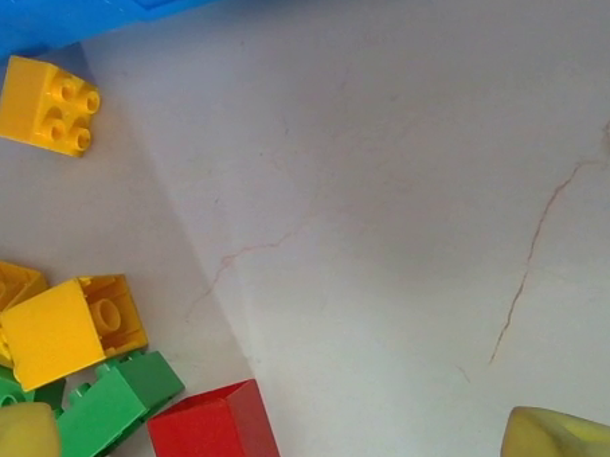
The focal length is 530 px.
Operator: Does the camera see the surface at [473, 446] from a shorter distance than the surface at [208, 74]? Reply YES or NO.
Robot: YES
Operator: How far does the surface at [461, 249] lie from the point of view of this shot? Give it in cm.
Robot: 18.8 centimetres
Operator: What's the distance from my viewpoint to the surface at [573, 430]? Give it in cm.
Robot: 8.2 centimetres
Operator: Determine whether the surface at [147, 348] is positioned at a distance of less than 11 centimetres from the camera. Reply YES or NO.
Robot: NO
